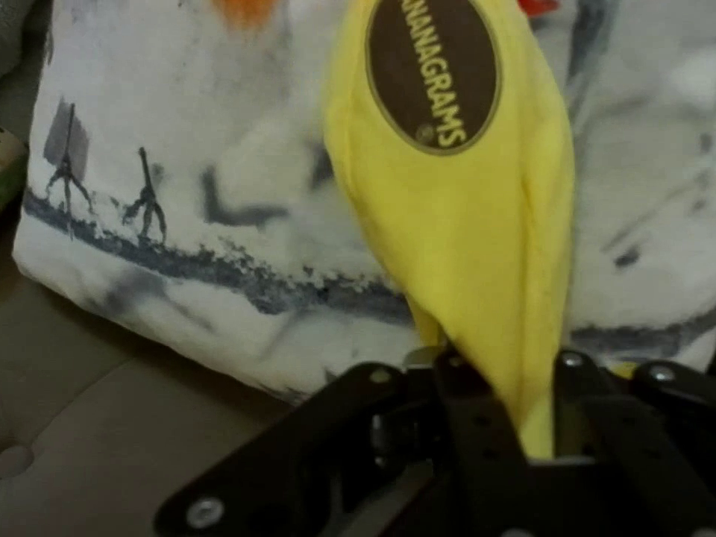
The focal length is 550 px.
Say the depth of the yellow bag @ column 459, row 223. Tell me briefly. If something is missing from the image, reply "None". It's about 144mm away.
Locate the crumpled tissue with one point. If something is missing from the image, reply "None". None
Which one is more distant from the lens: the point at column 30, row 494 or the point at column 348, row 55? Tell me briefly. It's the point at column 30, row 494.
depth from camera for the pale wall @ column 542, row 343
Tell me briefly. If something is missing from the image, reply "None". None
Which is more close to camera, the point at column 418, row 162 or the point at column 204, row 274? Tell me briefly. Going with the point at column 418, row 162.
